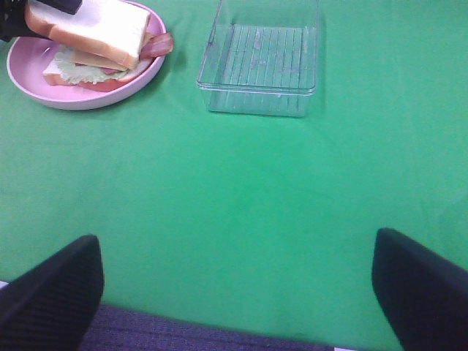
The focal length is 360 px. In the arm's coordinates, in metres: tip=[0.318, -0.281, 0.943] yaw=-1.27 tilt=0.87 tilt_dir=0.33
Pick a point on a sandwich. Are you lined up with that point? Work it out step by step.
Sandwich: at (107, 47)
Where the gripper would land, going straight down: (235, 322)
Gap right in the image ~ -0.146 m
Gap up in the image ~ 0.292 m
Image right, in the arm's axes = (cos(yaw), sin(yaw)) = (cos(-1.27), sin(-1.27)) = (0.296, -0.955)
Image up, in the arm's axes = (-sin(yaw), cos(yaw)) = (0.955, 0.296)
Move = gap right * image right + gap up * image up = -0.146 * (0.296, -0.955) + 0.292 * (0.955, 0.296) = (0.236, 0.226) m
Goal = tip + move = (0.318, -0.281) + (0.236, 0.226) = (0.554, -0.055) m
Length of the move = sqrt(0.236**2 + 0.226**2) = 0.327 m
Lined up (within 0.02 m)? 0.327 >= 0.02, so no
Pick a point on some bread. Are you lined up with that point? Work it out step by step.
Bread: at (107, 28)
Where the gripper would land, going straight down: (235, 322)
Gap right in the image ~ -0.143 m
Gap up in the image ~ 0.307 m
Image right, in the arm's axes = (cos(yaw), sin(yaw)) = (cos(-1.27), sin(-1.27)) = (0.296, -0.955)
Image up, in the arm's axes = (-sin(yaw), cos(yaw)) = (0.955, 0.296)
Move = gap right * image right + gap up * image up = -0.143 * (0.296, -0.955) + 0.307 * (0.955, 0.296) = (0.251, 0.227) m
Goal = tip + move = (0.318, -0.281) + (0.251, 0.227) = (0.569, -0.054) m
Length of the move = sqrt(0.251**2 + 0.227**2) = 0.338 m
Lined up (within 0.02 m)? 0.338 >= 0.02, so no
